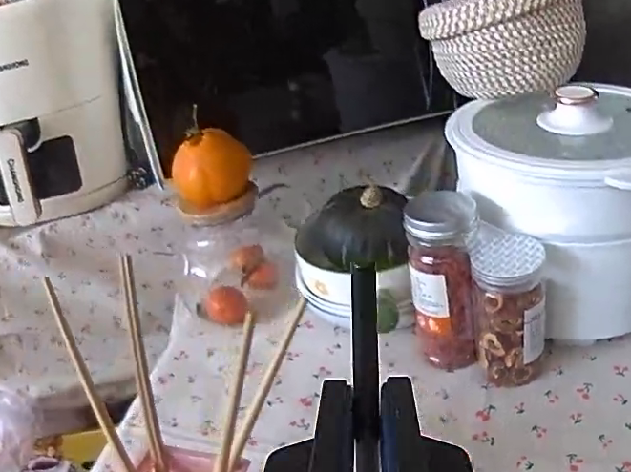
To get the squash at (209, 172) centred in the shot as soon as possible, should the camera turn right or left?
left
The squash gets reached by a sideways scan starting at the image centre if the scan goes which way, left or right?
left
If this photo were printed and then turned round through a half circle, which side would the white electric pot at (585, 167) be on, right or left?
left
